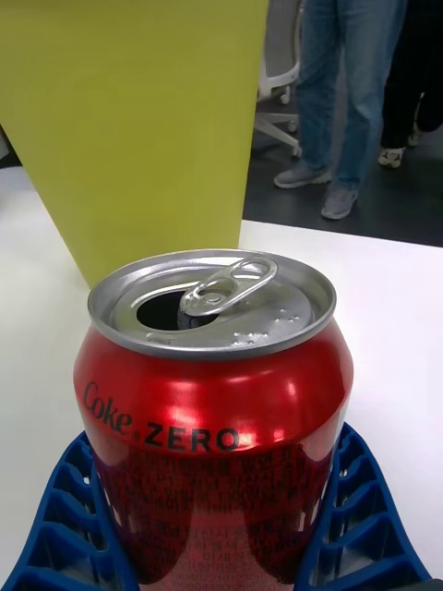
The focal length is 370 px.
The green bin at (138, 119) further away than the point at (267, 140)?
nope
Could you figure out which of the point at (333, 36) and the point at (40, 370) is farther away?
the point at (333, 36)
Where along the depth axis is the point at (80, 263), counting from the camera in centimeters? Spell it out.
thirty-one centimetres
